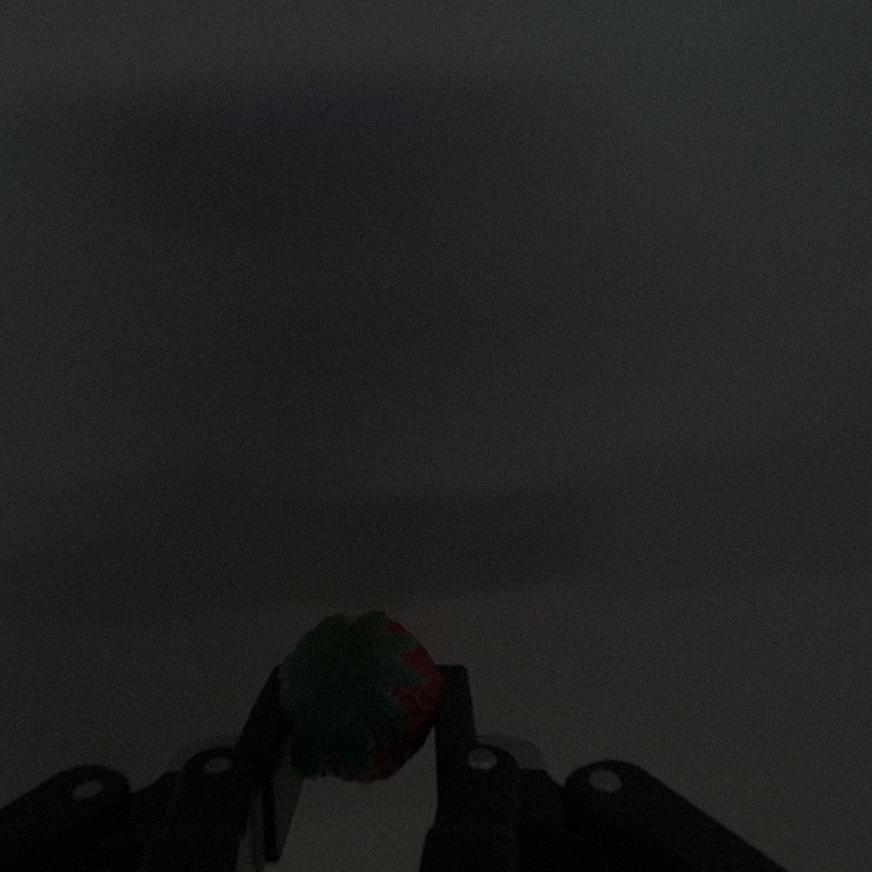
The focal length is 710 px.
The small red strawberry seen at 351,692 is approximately 0.031 metres in width.
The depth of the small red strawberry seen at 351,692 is 0.136 metres.
